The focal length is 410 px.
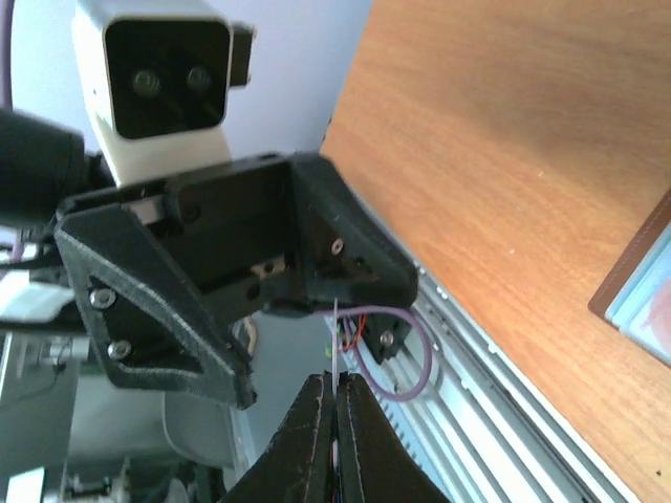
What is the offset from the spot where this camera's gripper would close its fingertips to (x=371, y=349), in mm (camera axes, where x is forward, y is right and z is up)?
(345, 41, -74)

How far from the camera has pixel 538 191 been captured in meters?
0.30

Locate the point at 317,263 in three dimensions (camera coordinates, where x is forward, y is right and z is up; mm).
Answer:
(188, -7, -7)

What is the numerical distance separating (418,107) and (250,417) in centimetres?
62.1

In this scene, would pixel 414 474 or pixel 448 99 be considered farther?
pixel 448 99

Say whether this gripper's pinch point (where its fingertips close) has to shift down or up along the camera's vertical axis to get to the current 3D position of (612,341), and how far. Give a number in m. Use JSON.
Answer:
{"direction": "down", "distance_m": 0.022}

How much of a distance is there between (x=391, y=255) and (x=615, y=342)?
0.19 metres

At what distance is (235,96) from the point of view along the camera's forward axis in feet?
2.04

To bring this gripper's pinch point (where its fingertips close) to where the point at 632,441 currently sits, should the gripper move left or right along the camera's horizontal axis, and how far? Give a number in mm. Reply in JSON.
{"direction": "right", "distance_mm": 170}

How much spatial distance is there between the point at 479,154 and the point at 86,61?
0.996 ft

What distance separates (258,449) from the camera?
2.366ft

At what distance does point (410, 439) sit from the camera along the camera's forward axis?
38.5cm

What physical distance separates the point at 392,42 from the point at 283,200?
39.0 cm

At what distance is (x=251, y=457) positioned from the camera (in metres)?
0.74

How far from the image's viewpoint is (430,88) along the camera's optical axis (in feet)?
1.38

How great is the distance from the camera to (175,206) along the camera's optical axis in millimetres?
155

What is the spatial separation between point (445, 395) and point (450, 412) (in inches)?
0.56

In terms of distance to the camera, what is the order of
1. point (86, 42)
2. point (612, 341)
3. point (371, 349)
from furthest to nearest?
point (371, 349) > point (612, 341) > point (86, 42)

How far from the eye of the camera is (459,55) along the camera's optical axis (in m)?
0.39

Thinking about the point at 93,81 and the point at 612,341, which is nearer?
the point at 93,81

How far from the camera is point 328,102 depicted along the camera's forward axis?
0.67 meters

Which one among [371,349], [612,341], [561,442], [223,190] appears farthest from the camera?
[371,349]

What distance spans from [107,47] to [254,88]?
541 mm

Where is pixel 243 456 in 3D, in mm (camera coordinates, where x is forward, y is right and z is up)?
(774, -168, -393)

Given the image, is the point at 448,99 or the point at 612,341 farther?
the point at 448,99

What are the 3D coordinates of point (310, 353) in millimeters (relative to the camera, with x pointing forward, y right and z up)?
(587, -31, -150)

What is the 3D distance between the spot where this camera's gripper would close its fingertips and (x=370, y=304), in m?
0.07
